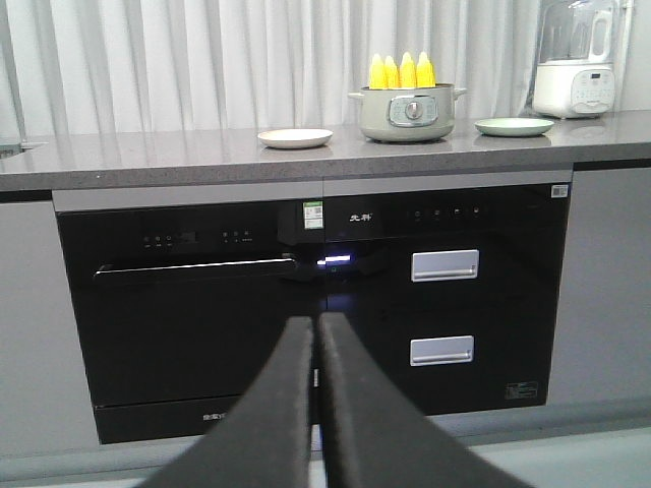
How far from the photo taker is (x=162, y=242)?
1.130m

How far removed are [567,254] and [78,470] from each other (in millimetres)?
1290

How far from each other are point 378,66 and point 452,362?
80.0 cm

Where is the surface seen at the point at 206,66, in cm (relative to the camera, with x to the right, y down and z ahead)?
(-34.3, -51.0, 163.5)

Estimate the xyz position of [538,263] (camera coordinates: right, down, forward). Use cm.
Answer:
(55.6, 9.8, 125.0)

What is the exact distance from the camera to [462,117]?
68.76 inches

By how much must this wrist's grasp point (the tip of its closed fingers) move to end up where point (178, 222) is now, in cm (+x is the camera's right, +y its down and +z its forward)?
(-29.9, -3.4, 99.8)

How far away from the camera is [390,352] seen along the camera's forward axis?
1.293 m

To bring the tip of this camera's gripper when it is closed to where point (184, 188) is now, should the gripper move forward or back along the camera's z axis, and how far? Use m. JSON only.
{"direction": "forward", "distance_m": 0.979}

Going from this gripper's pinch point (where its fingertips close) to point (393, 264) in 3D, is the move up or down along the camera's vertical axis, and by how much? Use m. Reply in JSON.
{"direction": "down", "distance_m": 0.069}

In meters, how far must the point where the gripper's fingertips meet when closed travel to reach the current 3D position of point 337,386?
0.029

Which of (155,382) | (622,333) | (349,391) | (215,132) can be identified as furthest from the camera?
(215,132)

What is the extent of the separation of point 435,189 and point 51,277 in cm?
88.9

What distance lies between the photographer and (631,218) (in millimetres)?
1223

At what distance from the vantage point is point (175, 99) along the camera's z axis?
169.6 centimetres

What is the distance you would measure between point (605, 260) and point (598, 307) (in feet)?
0.428

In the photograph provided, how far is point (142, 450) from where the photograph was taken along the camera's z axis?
1299mm

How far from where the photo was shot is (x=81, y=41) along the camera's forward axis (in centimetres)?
161.8

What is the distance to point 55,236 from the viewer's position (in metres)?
1.105

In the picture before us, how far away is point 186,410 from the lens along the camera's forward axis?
1276mm

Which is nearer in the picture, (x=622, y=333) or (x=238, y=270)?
(x=238, y=270)

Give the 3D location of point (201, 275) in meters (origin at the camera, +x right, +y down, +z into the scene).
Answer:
(-0.249, 0.115, 1.129)

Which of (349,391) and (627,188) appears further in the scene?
(627,188)

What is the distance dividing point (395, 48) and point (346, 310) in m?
0.907

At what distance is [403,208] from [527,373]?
0.590m

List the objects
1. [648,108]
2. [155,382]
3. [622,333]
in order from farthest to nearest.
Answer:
[648,108], [622,333], [155,382]

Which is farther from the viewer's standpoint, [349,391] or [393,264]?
[393,264]
